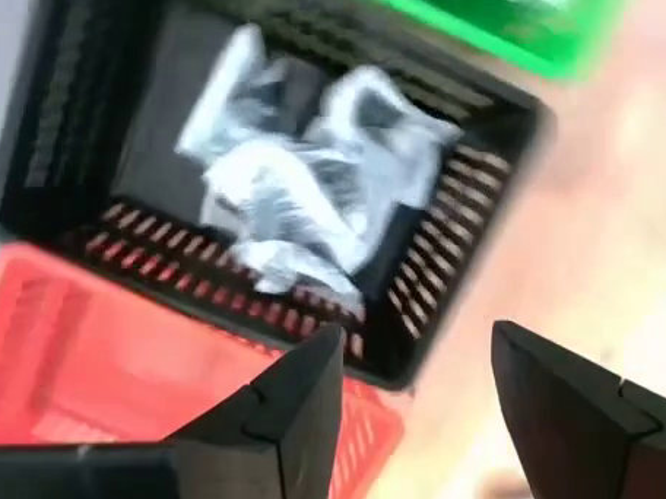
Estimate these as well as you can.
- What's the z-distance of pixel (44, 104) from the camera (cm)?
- Relative to the camera, pixel (44, 104) sits at a depth of 15.6cm.
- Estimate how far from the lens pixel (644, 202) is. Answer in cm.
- Pixel (644, 202) is at a depth of 19.9cm.
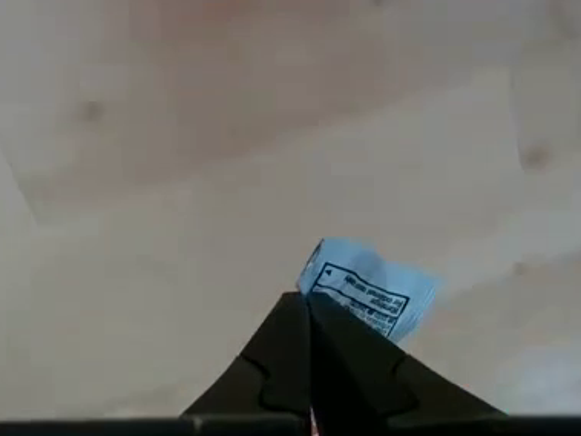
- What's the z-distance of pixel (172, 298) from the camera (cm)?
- Relative to the camera, pixel (172, 298) sits at a depth of 20.3cm.
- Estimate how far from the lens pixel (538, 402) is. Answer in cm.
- Pixel (538, 402) is at a depth of 26.6cm.
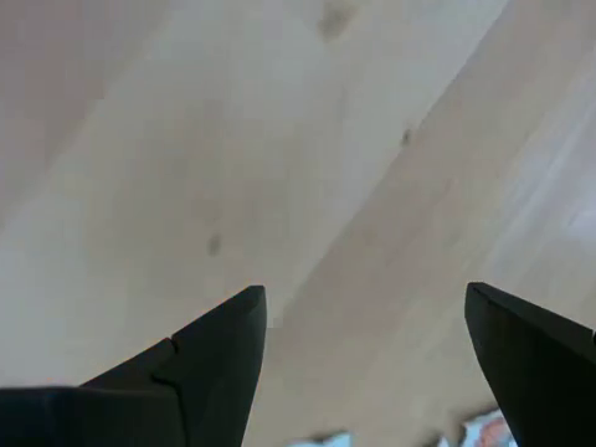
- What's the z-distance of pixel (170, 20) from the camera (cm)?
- Relative to the camera, pixel (170, 20) sits at a depth of 13.0cm.
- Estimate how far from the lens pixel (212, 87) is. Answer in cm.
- Pixel (212, 87) is at a depth of 13.7cm.
